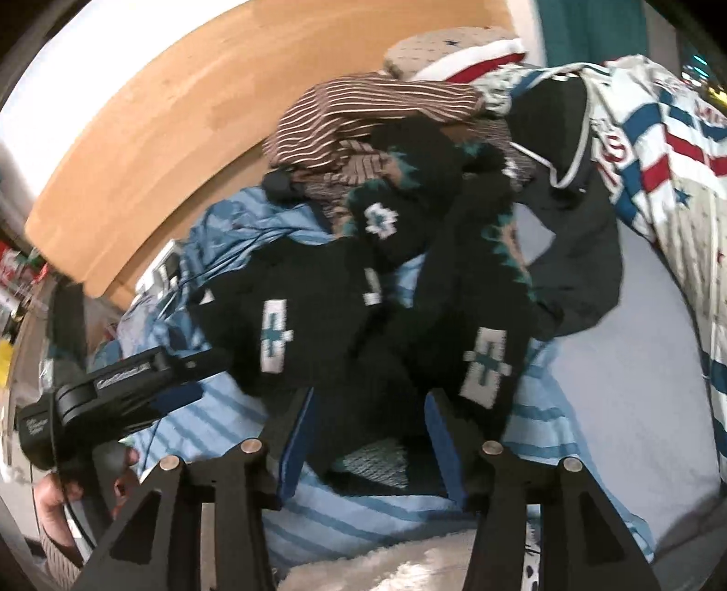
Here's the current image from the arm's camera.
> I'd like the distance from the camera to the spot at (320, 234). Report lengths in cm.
42.9 centimeters
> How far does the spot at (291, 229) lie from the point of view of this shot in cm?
45.0 centimeters
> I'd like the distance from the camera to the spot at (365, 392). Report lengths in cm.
22.0 centimeters
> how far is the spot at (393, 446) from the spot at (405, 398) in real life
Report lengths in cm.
4.1 centimeters
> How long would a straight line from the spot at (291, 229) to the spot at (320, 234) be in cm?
5.7 centimeters
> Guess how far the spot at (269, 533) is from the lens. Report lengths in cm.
23.1 centimeters
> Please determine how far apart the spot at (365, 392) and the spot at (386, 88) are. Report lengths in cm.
41.8 centimeters
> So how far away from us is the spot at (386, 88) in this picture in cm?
34.9 centimeters
